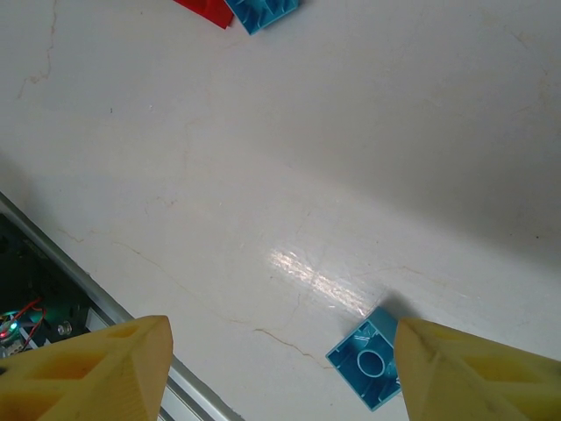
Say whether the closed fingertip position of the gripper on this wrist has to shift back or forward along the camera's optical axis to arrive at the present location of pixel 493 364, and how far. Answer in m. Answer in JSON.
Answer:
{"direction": "back", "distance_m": 0.023}

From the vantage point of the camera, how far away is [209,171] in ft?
0.751

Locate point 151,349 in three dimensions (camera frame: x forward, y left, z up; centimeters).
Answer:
(8.1, 3.0, -3.3)

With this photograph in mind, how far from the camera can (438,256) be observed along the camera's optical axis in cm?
15.8

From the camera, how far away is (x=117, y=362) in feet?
0.218

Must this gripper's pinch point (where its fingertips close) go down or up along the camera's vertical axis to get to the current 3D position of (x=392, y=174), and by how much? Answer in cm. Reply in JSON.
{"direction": "up", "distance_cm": 5.1}

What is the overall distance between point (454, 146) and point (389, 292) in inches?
2.98

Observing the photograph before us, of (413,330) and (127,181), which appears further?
(127,181)

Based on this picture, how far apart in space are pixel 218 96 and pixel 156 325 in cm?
17.1

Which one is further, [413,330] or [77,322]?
[77,322]

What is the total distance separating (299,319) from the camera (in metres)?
0.199

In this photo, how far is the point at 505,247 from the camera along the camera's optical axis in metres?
0.145

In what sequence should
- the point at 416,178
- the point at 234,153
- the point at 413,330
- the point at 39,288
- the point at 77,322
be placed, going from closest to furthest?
1. the point at 413,330
2. the point at 416,178
3. the point at 234,153
4. the point at 77,322
5. the point at 39,288

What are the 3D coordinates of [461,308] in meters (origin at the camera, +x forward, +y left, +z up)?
(0.155, -0.083, -0.044)

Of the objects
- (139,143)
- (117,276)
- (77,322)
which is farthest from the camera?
(77,322)

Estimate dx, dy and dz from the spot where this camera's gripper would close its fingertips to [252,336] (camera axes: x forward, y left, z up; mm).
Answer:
(124, 18, -46)

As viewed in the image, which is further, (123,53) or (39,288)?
(39,288)

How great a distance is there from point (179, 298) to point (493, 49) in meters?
0.236

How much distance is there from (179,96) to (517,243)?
21.7 cm

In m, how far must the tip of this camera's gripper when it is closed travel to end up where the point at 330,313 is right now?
0.101

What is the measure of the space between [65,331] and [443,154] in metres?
0.344

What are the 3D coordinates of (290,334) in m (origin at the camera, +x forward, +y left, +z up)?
(0.203, -0.007, -0.073)

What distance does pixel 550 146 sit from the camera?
0.135m

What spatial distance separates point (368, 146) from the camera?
17.3 cm

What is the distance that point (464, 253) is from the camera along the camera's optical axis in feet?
0.502

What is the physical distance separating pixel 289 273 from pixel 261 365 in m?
0.065

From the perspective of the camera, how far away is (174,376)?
25.8 centimetres
